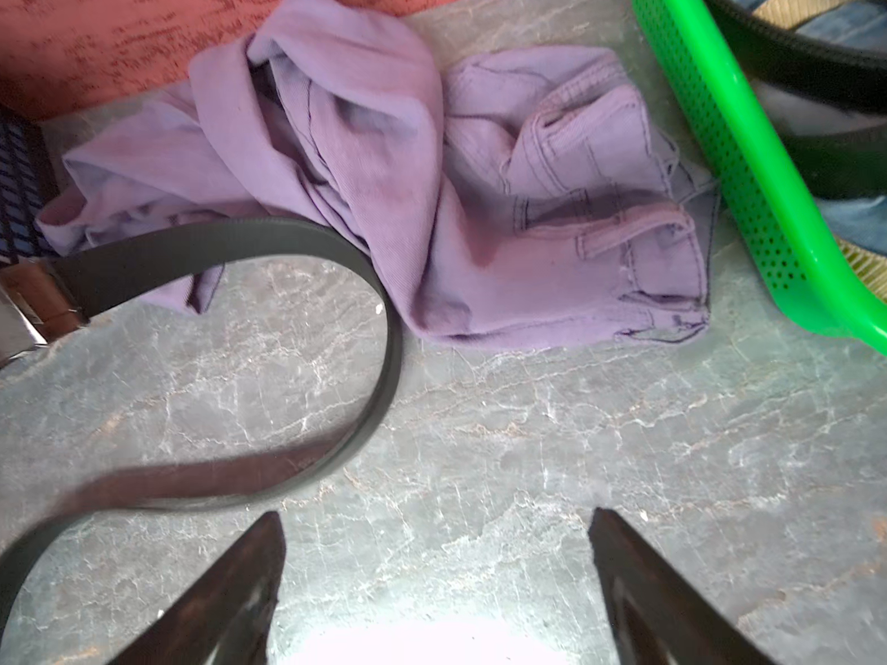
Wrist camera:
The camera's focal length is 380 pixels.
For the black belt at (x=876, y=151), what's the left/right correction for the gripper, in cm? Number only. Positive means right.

+18.8

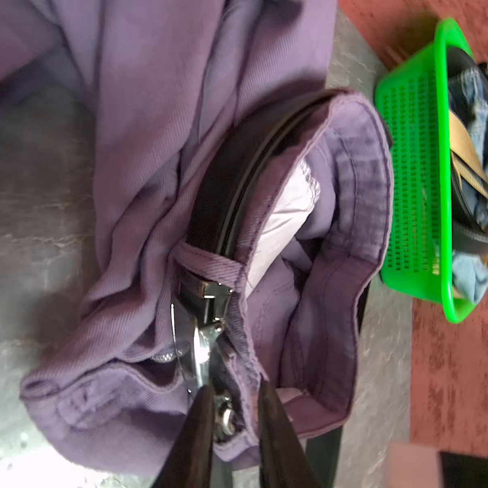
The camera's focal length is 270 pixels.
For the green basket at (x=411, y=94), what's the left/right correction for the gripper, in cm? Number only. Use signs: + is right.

+23.9

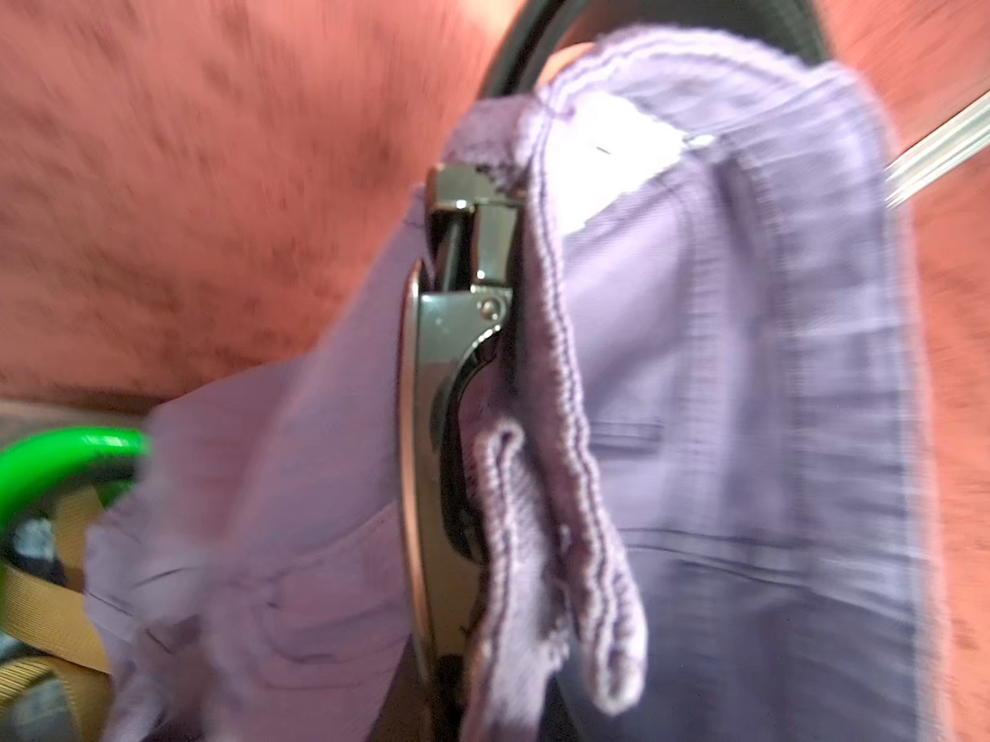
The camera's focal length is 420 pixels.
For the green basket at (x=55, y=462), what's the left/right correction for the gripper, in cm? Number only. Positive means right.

-35.6

